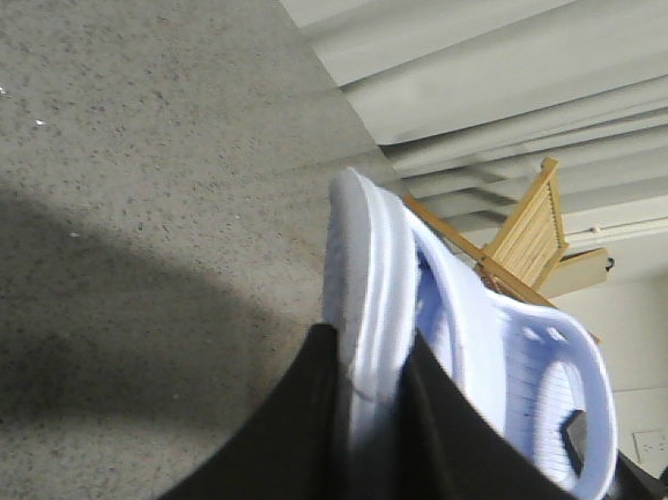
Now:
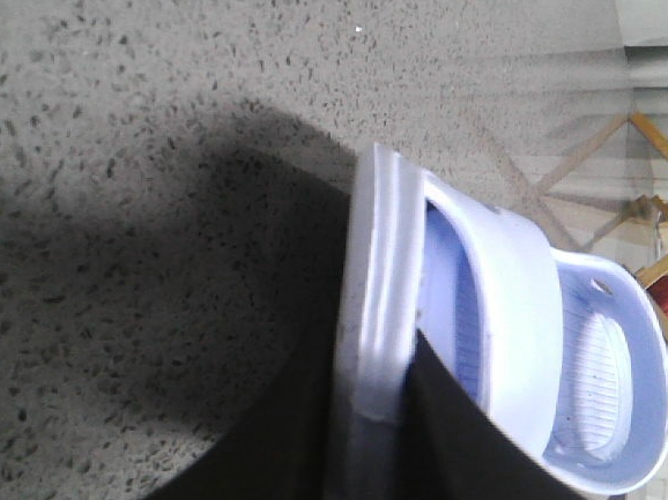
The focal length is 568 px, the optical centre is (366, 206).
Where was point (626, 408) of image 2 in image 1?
hidden
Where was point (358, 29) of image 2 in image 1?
[40, 123]
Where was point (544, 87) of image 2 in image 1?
[276, 171]
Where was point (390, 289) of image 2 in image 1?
moved
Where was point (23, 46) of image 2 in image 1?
out of view
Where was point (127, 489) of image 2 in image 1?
out of view
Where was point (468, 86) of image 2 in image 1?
[177, 166]
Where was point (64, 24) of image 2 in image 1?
out of view
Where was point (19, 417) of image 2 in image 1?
out of view
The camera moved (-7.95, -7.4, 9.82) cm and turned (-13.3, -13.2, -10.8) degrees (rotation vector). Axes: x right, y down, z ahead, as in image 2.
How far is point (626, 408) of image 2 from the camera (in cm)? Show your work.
In image 1: hidden, so can't triangulate
Estimated depth ≈ 24.4 cm
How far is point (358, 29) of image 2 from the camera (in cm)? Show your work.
In image 1: (40, 123)
Lens distortion: small
Corrected for the turn = (40, 123) rotated by (13.3, 13.2, 10.8) degrees = (212, -51)
Disparity in x = 212 - 358 = -146 px
Pixels from centre = 212 - 366 = -154 px
Depth = (focal length · move right - pixels from centre · move ahead) / disparity = (568 · (-7.95) - (-154) · 9.82) / (-146) = (-4515.6 - (-1512.28)) / (-146) = -3003.32 / (-146) = 20.6 cm
